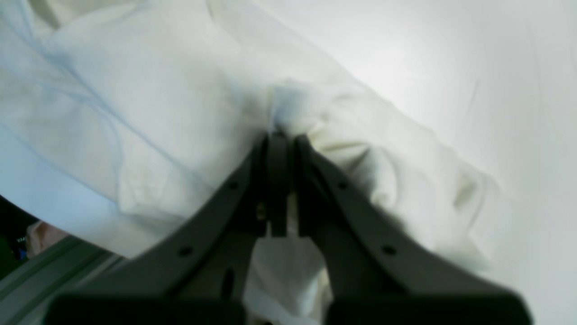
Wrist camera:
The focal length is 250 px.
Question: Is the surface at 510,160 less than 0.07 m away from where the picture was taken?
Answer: no

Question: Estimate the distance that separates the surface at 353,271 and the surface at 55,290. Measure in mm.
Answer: 282 mm

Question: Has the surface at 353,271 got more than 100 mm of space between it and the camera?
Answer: no

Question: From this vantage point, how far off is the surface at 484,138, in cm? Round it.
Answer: 13 cm

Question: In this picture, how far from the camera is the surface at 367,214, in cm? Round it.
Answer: 7 cm

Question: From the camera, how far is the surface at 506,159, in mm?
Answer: 124 mm

